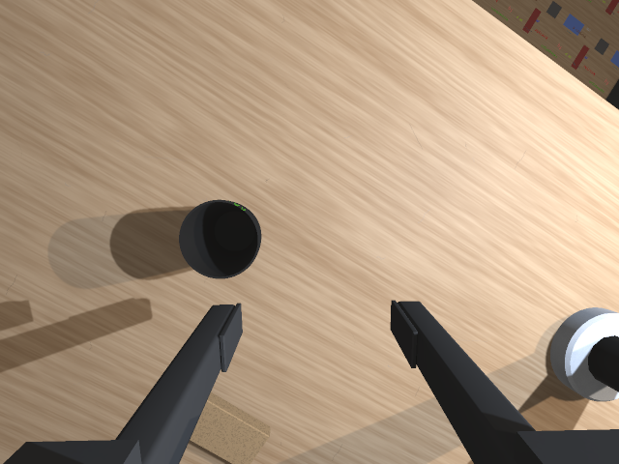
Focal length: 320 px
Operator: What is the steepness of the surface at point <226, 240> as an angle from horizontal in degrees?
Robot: 0
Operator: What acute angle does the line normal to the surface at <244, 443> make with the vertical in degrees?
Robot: 0
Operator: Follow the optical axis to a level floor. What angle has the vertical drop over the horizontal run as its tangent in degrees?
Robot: 83
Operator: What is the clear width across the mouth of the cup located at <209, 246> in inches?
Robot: 2.0
